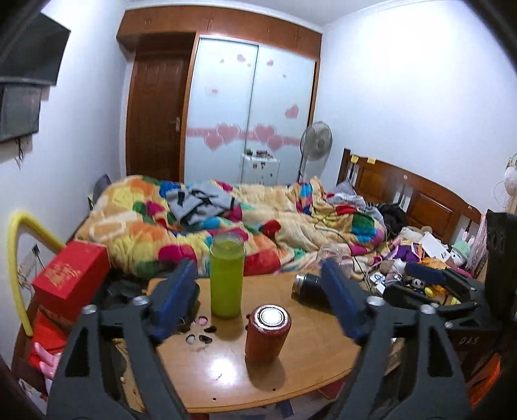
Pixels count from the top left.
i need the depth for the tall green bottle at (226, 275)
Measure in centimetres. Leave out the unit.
32.6
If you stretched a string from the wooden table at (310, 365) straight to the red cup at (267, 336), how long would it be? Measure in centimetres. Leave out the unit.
15.6
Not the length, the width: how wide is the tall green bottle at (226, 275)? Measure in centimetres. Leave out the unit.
6.1
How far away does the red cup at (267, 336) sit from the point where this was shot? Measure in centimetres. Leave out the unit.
22.4
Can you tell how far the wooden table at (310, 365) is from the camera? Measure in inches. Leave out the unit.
10.8
